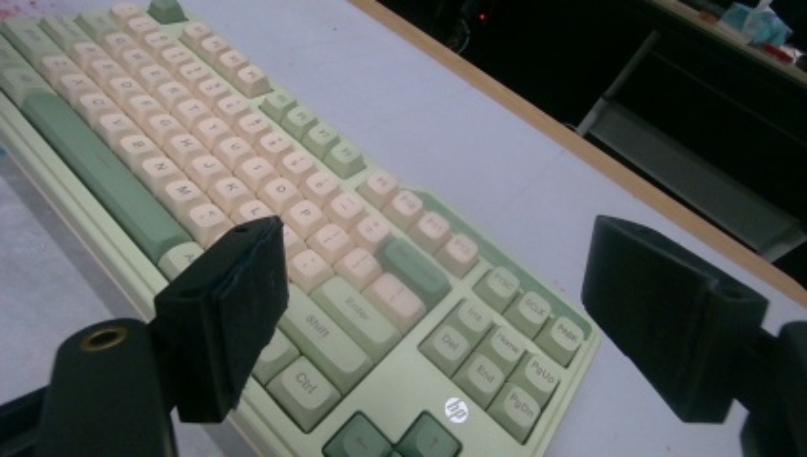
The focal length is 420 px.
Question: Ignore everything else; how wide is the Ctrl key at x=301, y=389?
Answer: 0.8 in

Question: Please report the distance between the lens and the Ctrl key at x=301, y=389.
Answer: 5.9 in

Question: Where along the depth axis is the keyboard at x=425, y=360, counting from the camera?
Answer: 7.0 in

